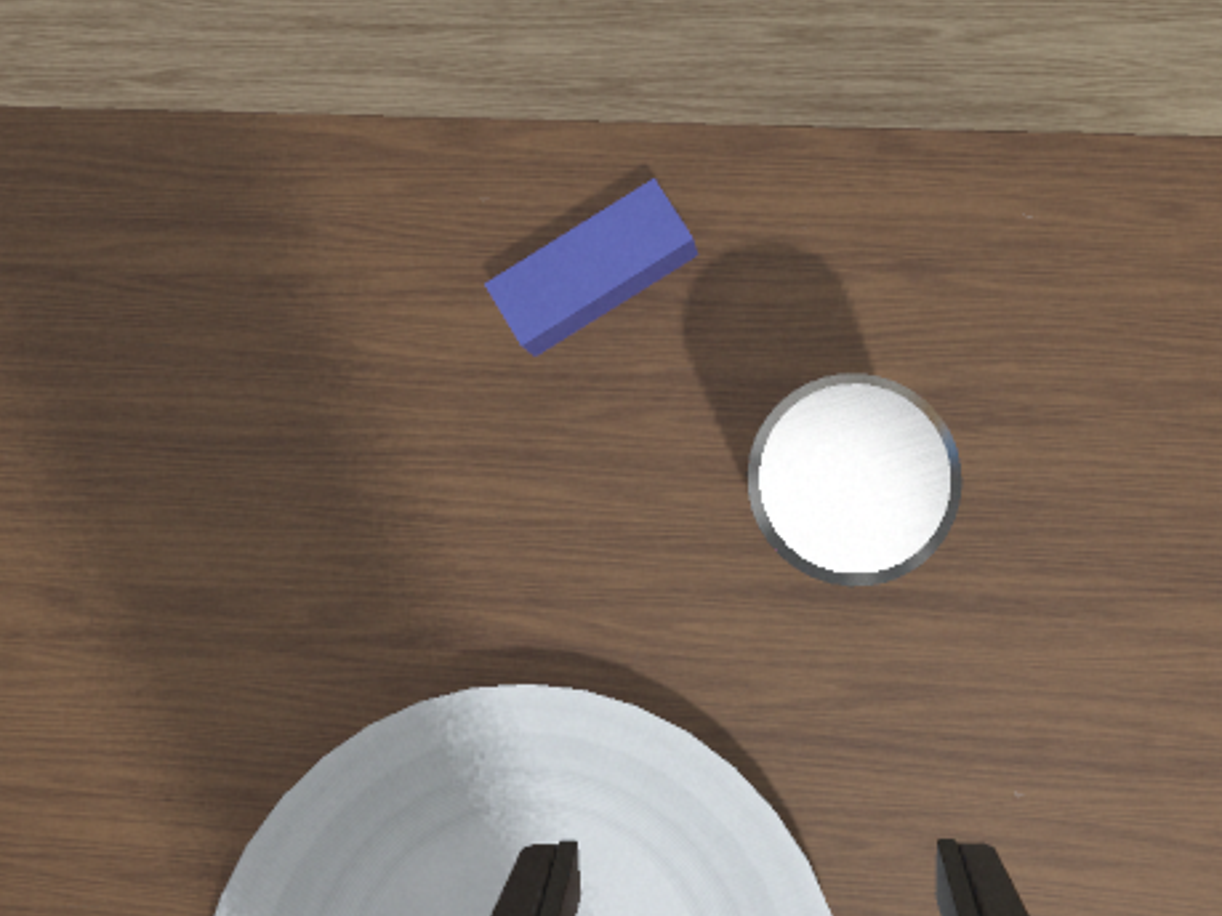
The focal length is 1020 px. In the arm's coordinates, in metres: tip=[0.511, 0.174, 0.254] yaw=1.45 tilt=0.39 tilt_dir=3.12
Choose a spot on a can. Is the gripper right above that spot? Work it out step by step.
Can: at (855, 480)
Spot straight below the gripper: (782, 643)
Offset right in the picture: about 0.025 m
Offset up in the picture: about 0.057 m
Picture right, in the arm's axes = (cos(yaw), sin(yaw)) = (cos(1.45), sin(1.45)) = (0.121, 0.993)
Picture up, in the arm's axes = (-sin(yaw), cos(yaw)) = (-0.993, 0.121)
Move = offset right * picture right + offset up * picture up = 0.025 * (0.121, 0.993) + 0.057 * (-0.993, 0.121) = (-0.054, 0.032) m
Target = tip + move = (0.511, 0.174) + (-0.054, 0.032) = (0.457, 0.206) m
Length of the move = sqrt((-0.054)^2 + 0.032^2) = 0.063 m
Lined up (within 0.02 m)? 0.063 >= 0.02, so no
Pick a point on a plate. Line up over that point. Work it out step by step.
Plate: at (437, 848)
Spot straight below the gripper: (782, 643)
Offset right in the picture: about -0.142 m
Offset up in the picture: about -0.082 m
Picture right, in the arm's axes = (cos(yaw), sin(yaw)) = (cos(1.45), sin(1.45)) = (0.121, 0.993)
Picture up, in the arm's axes = (-sin(yaw), cos(yaw)) = (-0.993, 0.121)
Move = offset right * picture right + offset up * picture up = -0.142 * (0.121, 0.993) + (-0.082) * (-0.993, 0.121) = (0.064, -0.151) m
Target = tip + move = (0.511, 0.174) + (0.064, -0.151) = (0.575, 0.023) m
Length of the move = sqrt(0.064^2 + (-0.151)^2) = 0.164 m
Lined up to begin with (within 0.02 m)? 0.164 >= 0.02, so no
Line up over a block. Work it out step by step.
Block: at (592, 267)
Spot straight below the gripper: (782, 643)
Offset right in the picture: about -0.076 m
Offset up in the picture: about 0.157 m
Picture right, in the arm's axes = (cos(yaw), sin(yaw)) = (cos(1.45), sin(1.45)) = (0.121, 0.993)
Picture up, in the arm's axes = (-sin(yaw), cos(yaw)) = (-0.993, 0.121)
Move = offset right * picture right + offset up * picture up = -0.076 * (0.121, 0.993) + 0.157 * (-0.993, 0.121) = (-0.165, -0.056) m
Target = tip + move = (0.511, 0.174) + (-0.165, -0.056) = (0.346, 0.118) m
Length of the move = sqrt((-0.165)^2 + (-0.056)^2) = 0.174 m
Lined up to begin with (within 0.02 m)? 0.174 >= 0.02, so no
